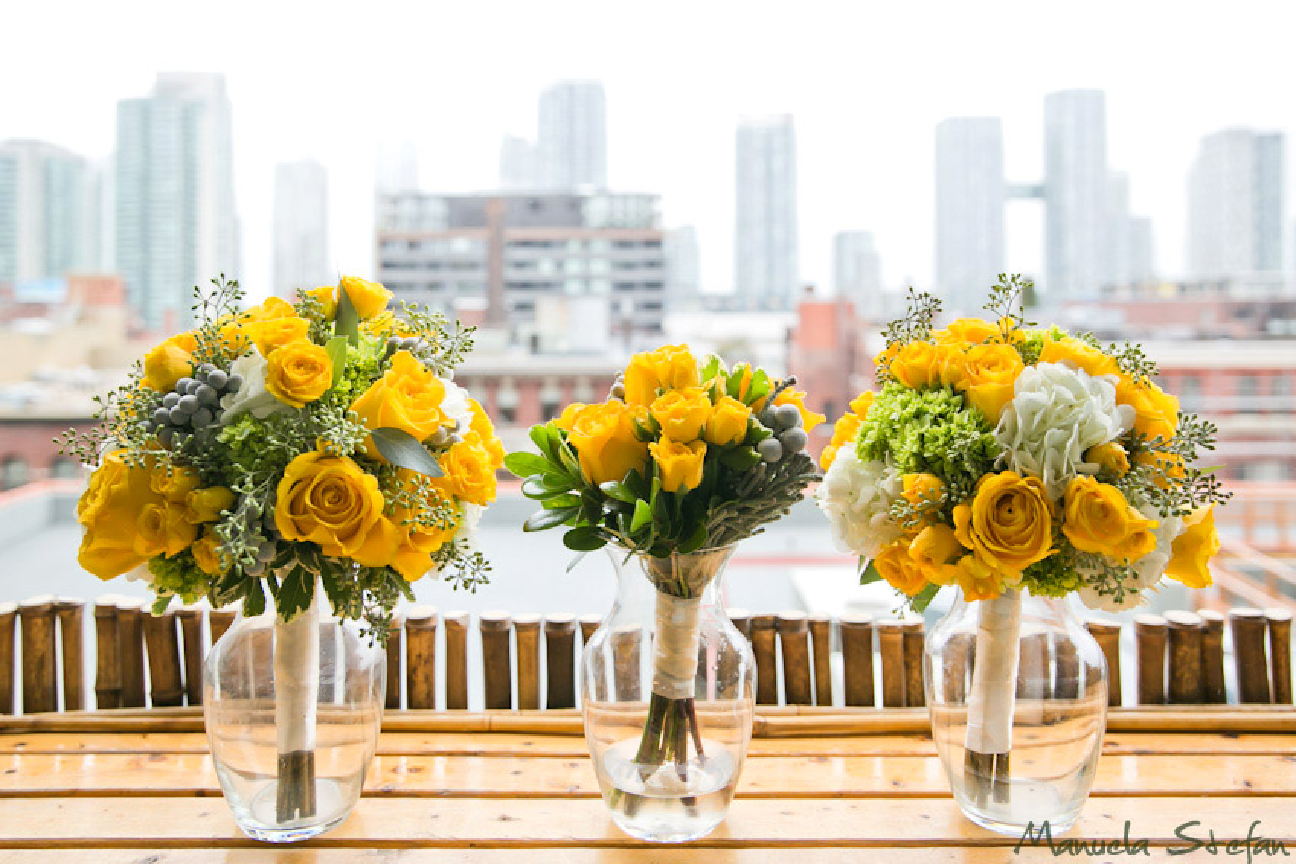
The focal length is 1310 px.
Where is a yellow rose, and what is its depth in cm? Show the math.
Pixel: (334, 509)
Opposite edges: (284, 470), (394, 553)
Size in the image = sqrt((394 - 284)**2 + (553 - 470)**2) = 138 px
Actual size ~ 8.8 cm
Depth = focal length * actual size / size in the image = 1310 * 8.8 / 138 = 83.5 cm
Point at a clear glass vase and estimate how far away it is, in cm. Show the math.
Pixel: (667, 698)
Opposite edges: (667, 841), (670, 558)
Size in the image = sqrt((670 - 667)**2 + (841 - 558)**2) = 283 px
Actual size ~ 20.3 cm
Depth = focal length * actual size / size in the image = 1310 * 20.3 / 283 = 94.0 cm
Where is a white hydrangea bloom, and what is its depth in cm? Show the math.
Pixel: (1058, 422)
Opposite edges: (997, 467), (1112, 383)
Size in the image = sqrt((1112 - 997)**2 + (467 - 383)**2) = 142 px
Actual size ~ 9.3 cm
Depth = focal length * actual size / size in the image = 1310 * 9.3 / 142 = 85.8 cm
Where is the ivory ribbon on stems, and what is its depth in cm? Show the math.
Pixel: (994, 674)
Opposite edges: (987, 753), (1005, 592)
Size in the image = sqrt((1005 - 987)**2 + (753 - 592)**2) = 162 px
Actual size ~ 11.7 cm
Depth = focal length * actual size / size in the image = 1310 * 11.7 / 162 = 94.6 cm
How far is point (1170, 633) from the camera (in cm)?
118.6
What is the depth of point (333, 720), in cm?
94.5
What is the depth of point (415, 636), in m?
1.19
